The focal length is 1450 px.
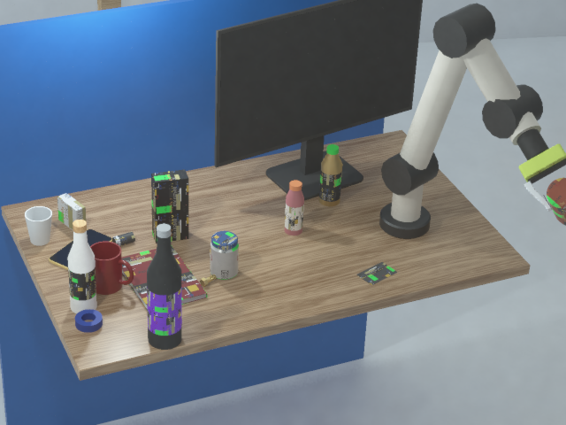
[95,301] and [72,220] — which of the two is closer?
[95,301]

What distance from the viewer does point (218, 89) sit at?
11.496 ft

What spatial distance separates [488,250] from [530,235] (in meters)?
1.749

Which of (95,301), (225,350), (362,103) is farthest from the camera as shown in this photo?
(225,350)

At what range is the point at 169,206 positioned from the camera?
3.507m

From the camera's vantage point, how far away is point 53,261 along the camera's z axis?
3.464 meters

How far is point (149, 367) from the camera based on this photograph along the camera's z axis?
14.188 feet

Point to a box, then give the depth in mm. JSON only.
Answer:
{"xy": [171, 203], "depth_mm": 3502}

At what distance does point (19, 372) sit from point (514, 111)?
5.492ft

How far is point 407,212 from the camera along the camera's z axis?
3593 millimetres

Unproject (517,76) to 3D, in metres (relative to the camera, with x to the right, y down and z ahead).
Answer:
(1.018, -0.589, 6.301)

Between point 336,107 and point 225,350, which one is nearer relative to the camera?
point 336,107

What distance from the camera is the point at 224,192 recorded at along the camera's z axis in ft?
12.323

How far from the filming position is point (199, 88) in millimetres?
3869

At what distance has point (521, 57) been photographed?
21.178 ft

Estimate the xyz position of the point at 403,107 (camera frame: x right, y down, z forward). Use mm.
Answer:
(323, -280, 3884)

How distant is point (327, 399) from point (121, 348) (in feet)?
4.589

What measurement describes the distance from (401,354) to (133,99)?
4.576 feet
